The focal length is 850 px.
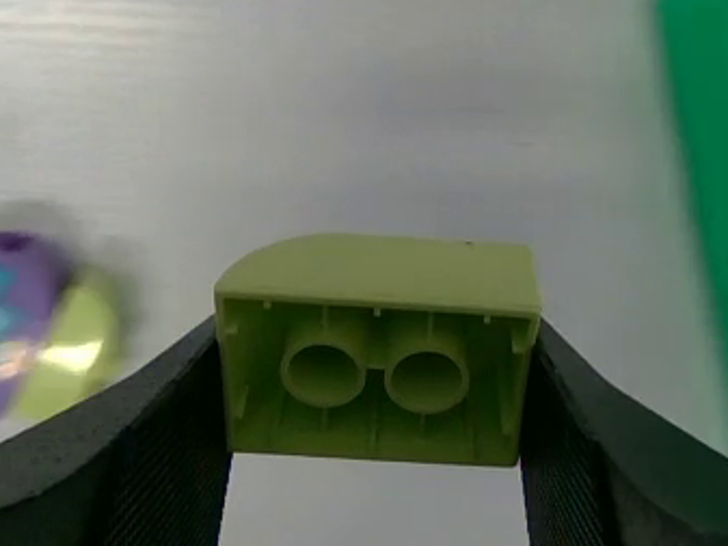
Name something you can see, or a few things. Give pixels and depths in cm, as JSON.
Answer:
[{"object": "yellow-green lego", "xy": [379, 350], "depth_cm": 13.0}]

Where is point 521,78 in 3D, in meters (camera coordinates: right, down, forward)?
(0.061, -0.075, 0.321)

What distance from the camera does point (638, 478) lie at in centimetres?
7.9

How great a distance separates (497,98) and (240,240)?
11.2 cm

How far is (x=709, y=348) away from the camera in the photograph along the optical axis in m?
0.362

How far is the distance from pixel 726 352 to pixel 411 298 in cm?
24.0

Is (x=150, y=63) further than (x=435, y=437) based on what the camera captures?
Yes

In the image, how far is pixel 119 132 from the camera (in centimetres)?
30.0

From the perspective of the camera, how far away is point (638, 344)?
0.356m

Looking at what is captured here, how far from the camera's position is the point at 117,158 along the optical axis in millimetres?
302

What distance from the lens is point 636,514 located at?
75 millimetres

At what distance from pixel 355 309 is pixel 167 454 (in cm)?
3.5

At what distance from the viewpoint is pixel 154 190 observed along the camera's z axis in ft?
1.005

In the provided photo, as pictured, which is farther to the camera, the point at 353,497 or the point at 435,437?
the point at 353,497

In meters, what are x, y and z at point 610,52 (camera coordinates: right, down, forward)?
(0.098, -0.087, 0.325)

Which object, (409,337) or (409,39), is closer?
(409,337)

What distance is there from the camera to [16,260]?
28.2 centimetres
